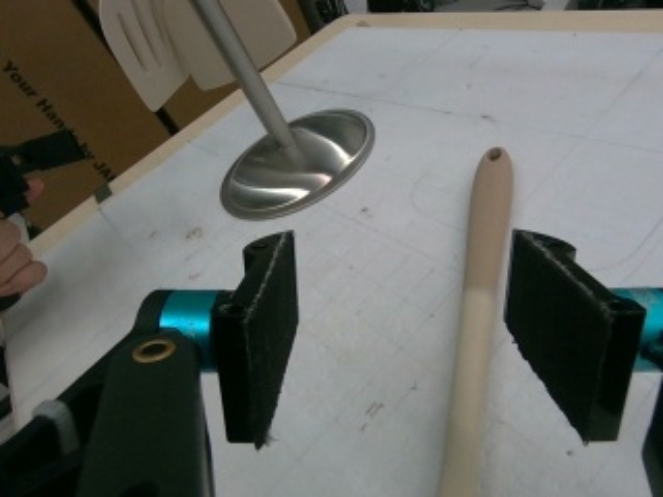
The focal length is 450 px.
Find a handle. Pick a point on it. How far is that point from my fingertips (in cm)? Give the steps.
Where the fingertips would meet: at (392, 273), depth ≈ 11.2 cm
Handle: at (479, 280), depth ≈ 21.6 cm
Forward = object depth - fingertip depth = 21.6 - 11.2 = 10.4 cm
Right of the fingertips ≈ 5.0 cm
Down from the fingertips ≈ 0.9 cm
Distance = √(forward² + right² + down²) = √(10.4² + 5.0² + 0.9²) = 11.6 cm
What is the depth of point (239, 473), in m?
0.212
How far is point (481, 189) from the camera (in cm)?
25.9
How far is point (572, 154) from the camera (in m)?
0.276
